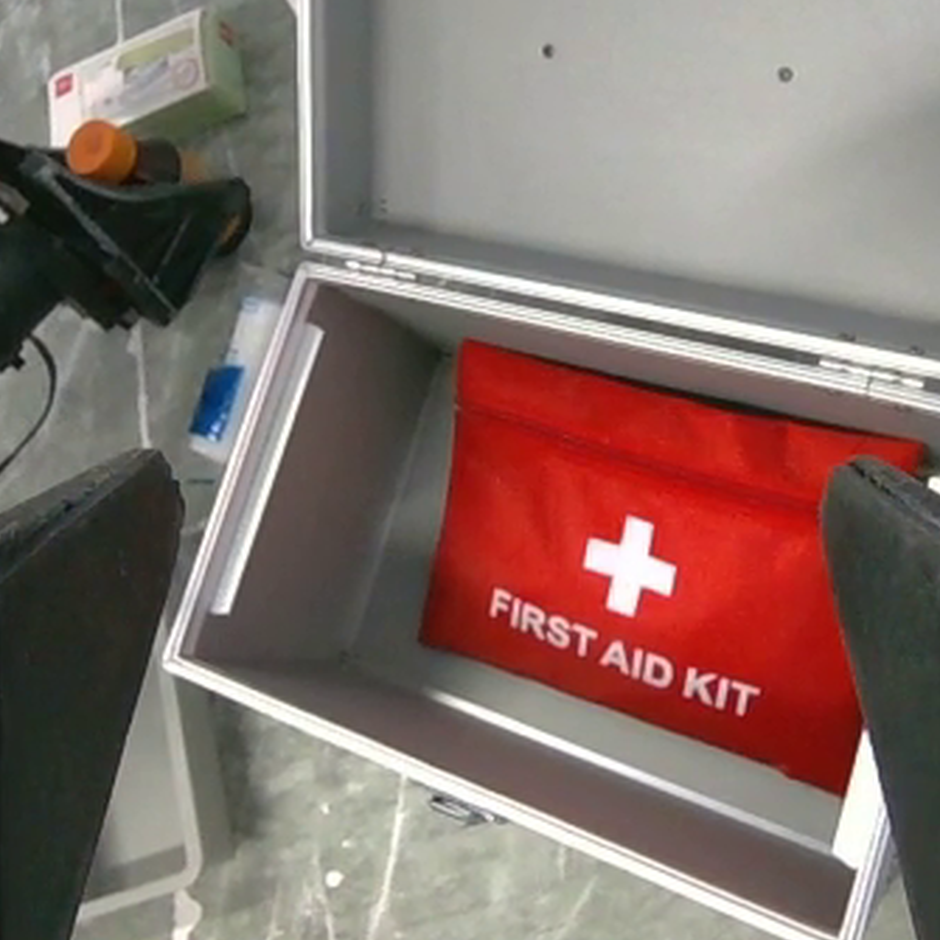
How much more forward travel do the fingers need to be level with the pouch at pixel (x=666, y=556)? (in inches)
Only counting the approach direction, the pouch at pixel (x=666, y=556) is forward of the fingertip plane by 4.6in.
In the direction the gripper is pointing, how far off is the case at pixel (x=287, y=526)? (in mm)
The case at pixel (x=287, y=526) lies ahead of the gripper tips, along the gripper axis, by 138mm.
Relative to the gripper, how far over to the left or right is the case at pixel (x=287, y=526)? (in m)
Lining my fingers up with the case at pixel (x=287, y=526) takes a sideways move of 0.096m to the left.
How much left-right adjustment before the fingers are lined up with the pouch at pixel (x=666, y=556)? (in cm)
The sideways correction needed to align the end effector with the pouch at pixel (x=666, y=556) is 4.9cm to the right.
